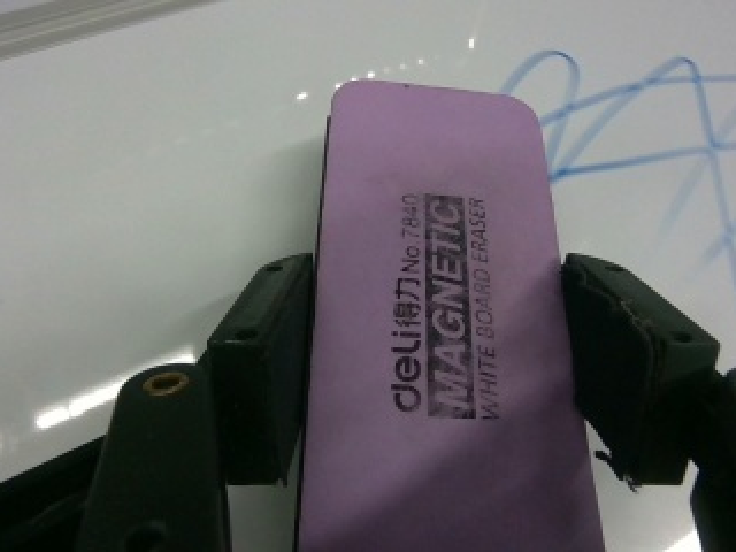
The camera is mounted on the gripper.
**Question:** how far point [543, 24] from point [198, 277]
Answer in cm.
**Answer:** 14.7

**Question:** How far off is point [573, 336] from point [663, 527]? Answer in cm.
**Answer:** 6.1

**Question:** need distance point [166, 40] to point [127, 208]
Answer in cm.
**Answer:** 6.2

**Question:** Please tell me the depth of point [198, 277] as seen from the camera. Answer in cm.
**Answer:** 12.9

